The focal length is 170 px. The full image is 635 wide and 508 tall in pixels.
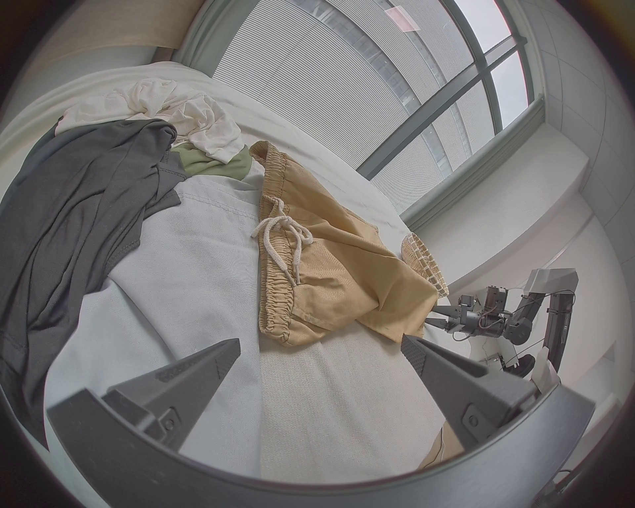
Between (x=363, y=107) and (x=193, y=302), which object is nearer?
(x=193, y=302)

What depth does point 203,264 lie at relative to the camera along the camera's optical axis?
0.440 feet

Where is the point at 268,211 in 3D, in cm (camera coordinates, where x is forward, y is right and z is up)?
(23.3, -6.9, 6.1)

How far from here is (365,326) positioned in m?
0.266

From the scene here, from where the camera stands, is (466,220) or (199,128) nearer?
(199,128)

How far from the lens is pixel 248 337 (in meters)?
0.137

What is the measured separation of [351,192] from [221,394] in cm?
71.7

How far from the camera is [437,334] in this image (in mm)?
443

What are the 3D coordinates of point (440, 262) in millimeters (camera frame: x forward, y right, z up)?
(1721, 1437, -98)

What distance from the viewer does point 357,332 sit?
0.246 m

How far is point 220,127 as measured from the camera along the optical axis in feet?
0.759

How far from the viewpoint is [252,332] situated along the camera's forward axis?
5.64 inches

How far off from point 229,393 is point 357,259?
219mm

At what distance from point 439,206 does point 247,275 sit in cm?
212.5

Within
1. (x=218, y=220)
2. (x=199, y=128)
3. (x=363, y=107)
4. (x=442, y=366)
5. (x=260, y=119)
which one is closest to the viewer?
(x=442, y=366)

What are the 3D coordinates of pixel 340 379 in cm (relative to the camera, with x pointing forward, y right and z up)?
(17.5, 2.8, -15.0)

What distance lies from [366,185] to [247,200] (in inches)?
41.98

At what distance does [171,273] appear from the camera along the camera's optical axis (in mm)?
105

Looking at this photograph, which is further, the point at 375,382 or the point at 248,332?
the point at 375,382

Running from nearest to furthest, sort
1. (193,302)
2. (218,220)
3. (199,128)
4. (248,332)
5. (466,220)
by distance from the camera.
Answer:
(193,302) < (248,332) < (218,220) < (199,128) < (466,220)

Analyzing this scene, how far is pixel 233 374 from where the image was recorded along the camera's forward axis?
10.7 cm

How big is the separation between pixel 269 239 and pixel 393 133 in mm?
1550

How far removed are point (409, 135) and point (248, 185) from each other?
4.773 feet
